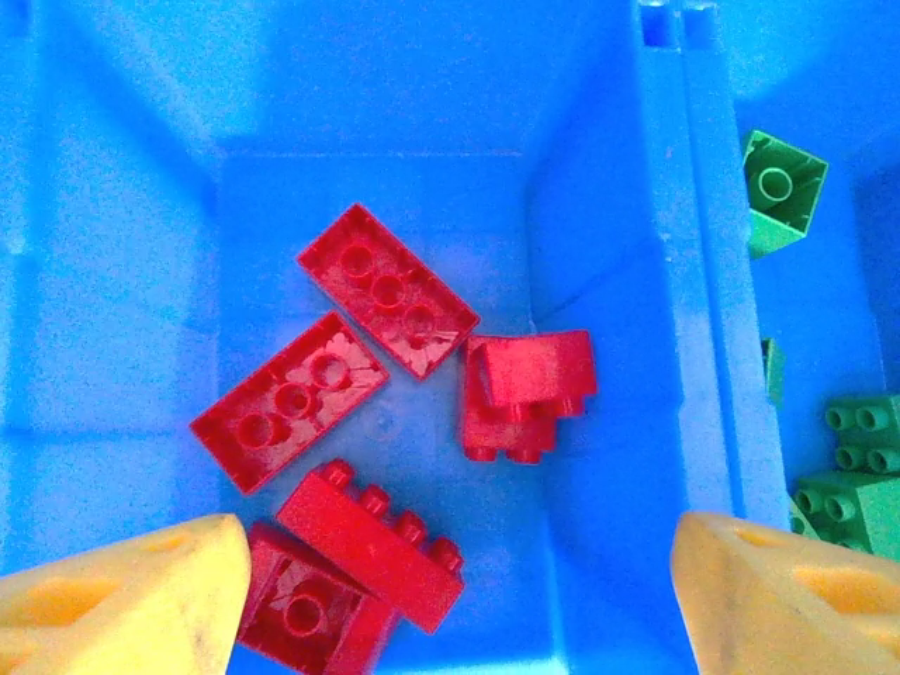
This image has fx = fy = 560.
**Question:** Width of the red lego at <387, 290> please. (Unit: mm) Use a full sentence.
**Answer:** The span of the red lego at <387, 290> from edge to edge is 32 millimeters.

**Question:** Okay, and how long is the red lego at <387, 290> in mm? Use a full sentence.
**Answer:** The real-world length of the red lego at <387, 290> comes to approximately 64 millimeters.

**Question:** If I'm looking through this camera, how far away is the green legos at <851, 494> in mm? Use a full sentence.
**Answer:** The picture puts the green legos at <851, 494> at a depth of 199 millimeters.

